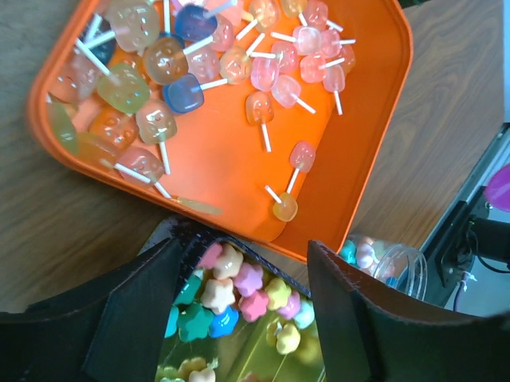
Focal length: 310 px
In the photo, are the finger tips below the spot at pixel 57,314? No.
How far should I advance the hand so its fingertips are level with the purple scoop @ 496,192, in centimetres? Estimated 4.8 centimetres.
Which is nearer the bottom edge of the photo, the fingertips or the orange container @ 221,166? The fingertips are closer to the bottom edge than the orange container @ 221,166.
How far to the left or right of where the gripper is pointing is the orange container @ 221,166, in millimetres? Maybe 16 millimetres left.
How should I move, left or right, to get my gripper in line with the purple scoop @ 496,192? I'd say right.
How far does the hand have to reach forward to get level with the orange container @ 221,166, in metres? Approximately 0.068 metres.
